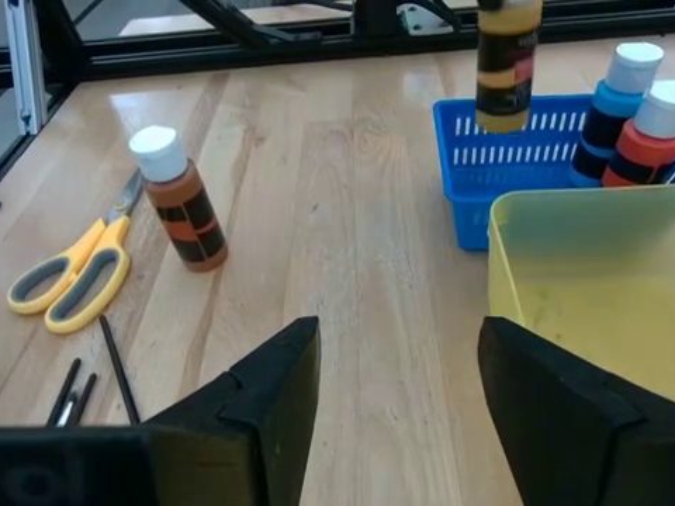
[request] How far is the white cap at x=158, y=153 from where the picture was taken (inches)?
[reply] Approximately 10.1 in.
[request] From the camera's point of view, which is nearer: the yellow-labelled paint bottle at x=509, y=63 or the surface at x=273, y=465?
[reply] The surface at x=273, y=465, it seems.
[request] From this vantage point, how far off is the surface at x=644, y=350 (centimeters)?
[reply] Approximately 24.6 cm.
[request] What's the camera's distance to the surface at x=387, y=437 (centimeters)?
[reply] Close to 23.2 cm.
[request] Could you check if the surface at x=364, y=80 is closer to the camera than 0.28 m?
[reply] No
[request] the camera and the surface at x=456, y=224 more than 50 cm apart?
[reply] No
